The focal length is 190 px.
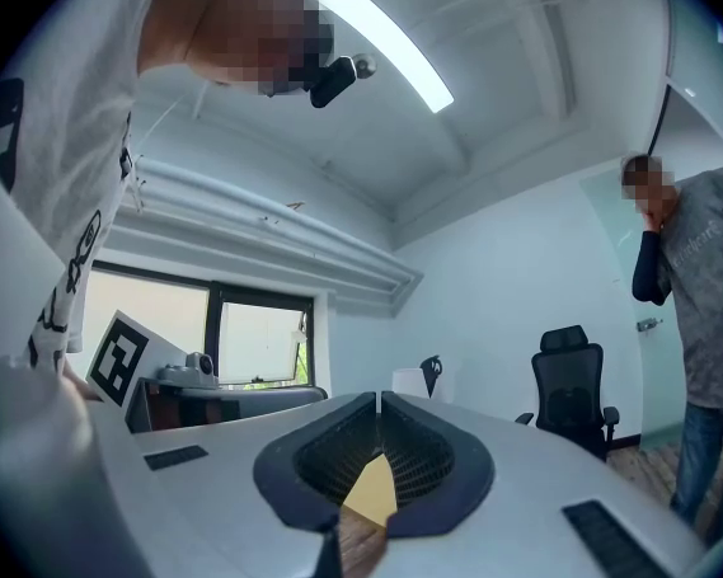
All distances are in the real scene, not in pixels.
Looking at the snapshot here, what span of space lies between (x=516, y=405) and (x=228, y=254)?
2681mm

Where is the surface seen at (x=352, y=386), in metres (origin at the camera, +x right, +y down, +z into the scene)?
(-0.096, 0.944, 1.733)

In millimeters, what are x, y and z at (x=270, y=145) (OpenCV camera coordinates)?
(-1029, -1590, 1782)

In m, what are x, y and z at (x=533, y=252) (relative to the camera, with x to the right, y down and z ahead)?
(1.514, -0.351, 1.336)

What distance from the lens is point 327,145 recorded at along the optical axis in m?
1.910

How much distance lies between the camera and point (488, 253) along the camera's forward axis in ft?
5.444

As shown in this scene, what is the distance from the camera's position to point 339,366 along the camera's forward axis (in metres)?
1.671

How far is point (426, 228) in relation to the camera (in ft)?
7.554

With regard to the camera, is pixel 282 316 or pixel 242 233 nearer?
pixel 242 233

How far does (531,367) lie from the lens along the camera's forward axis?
1.187 meters

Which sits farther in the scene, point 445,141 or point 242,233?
point 445,141

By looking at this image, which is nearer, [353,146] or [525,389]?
[525,389]

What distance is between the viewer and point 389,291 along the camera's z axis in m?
2.497

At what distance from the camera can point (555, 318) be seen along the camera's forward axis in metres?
1.121

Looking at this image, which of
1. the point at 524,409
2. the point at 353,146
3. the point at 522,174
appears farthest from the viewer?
the point at 353,146

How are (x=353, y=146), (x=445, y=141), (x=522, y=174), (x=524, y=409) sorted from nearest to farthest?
(x=524, y=409), (x=522, y=174), (x=445, y=141), (x=353, y=146)

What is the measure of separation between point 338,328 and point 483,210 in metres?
1.959

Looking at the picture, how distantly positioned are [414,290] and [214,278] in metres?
2.041

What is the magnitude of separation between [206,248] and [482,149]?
3.061 metres

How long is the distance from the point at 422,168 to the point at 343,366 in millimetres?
2536

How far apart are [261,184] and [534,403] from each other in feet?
10.248

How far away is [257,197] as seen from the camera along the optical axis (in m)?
1.042

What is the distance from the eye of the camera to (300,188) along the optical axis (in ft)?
6.280
